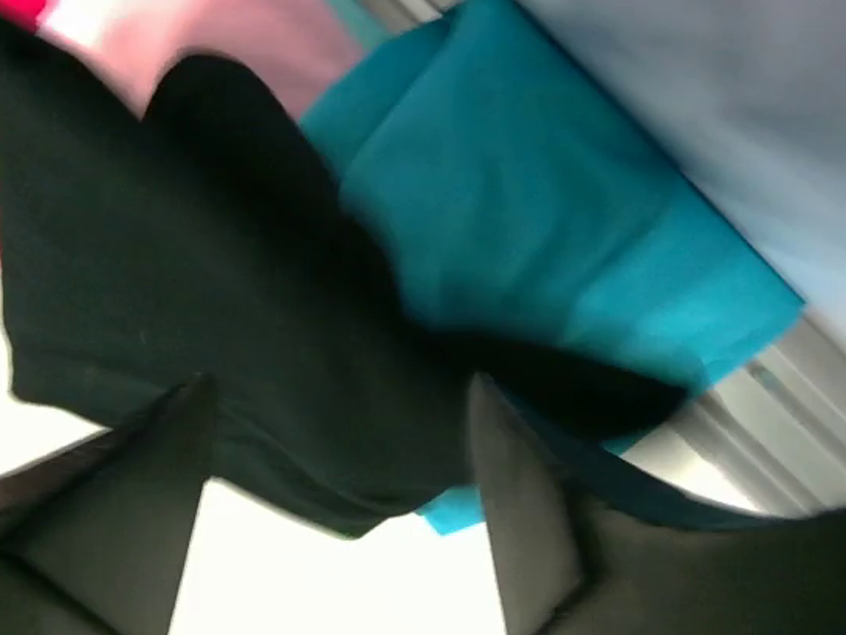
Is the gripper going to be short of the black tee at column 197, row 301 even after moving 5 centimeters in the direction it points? Yes.
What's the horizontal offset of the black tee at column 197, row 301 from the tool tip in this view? Left: 71 millimeters.
